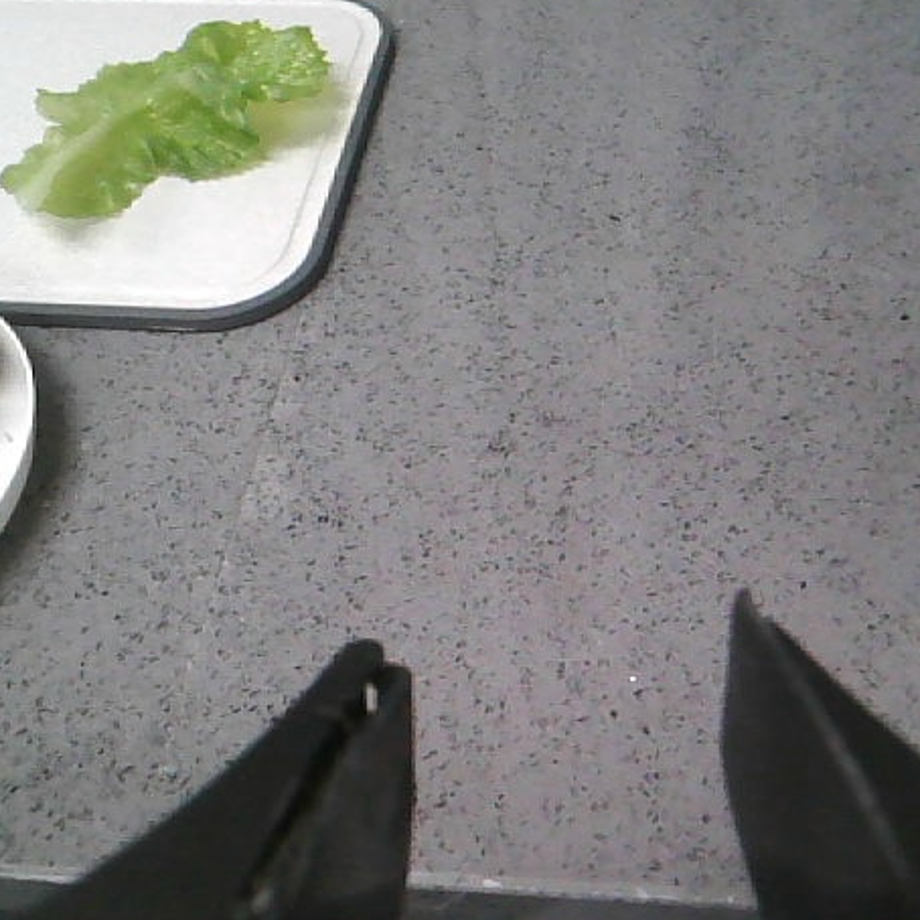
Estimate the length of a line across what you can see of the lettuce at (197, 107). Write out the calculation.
True size ≈ 15.0 cm
Endpoints: (3, 187), (325, 55)
Size in pixels = √((325 - 3)² + (187 - 55)²) = 348 px
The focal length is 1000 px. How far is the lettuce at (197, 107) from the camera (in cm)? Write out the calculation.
Distance from the camera = focal length · true size / size in pixels = 1000 · 15.0 / 348 = 43.1 cm
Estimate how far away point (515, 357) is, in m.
0.379
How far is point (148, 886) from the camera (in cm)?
6.8
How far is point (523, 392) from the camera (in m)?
0.368
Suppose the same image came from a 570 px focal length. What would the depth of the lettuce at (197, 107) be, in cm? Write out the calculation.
Distance from the camera = focal length · true size / size in pixels = 570 · 15.0 / 348 = 24.6 cm
